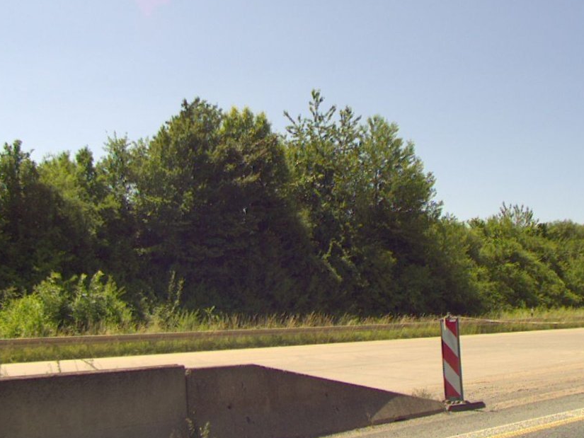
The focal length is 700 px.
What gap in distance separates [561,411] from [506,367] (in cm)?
759

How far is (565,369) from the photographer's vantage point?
1525 cm

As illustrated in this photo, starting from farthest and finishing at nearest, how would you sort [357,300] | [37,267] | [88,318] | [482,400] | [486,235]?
[486,235] → [357,300] → [37,267] → [88,318] → [482,400]

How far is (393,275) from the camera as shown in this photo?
45037 millimetres

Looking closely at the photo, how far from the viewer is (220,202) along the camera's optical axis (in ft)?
123

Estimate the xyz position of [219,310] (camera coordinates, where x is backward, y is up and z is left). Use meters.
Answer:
(-35.52, -4.48, 3.71)

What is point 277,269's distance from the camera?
130 feet

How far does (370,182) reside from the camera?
49.4 metres

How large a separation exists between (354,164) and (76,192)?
18.0 meters

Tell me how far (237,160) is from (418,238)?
17.2m

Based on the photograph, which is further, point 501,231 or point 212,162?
point 501,231

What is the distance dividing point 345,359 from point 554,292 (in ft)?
134

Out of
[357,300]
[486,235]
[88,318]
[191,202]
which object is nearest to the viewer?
[88,318]

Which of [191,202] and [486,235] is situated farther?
[486,235]

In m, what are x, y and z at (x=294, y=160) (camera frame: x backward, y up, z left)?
(-48.25, 3.77, -0.07)

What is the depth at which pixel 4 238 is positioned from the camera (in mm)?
30264

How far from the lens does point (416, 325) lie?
123ft

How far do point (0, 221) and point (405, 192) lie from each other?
27.1 m

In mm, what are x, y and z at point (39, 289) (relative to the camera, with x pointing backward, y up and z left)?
(-28277, -2778, 10447)

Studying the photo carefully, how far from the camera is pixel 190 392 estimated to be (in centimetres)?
638

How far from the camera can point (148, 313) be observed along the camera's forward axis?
31.8 m

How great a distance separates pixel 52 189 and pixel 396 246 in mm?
24062

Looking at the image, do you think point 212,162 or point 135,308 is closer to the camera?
point 135,308
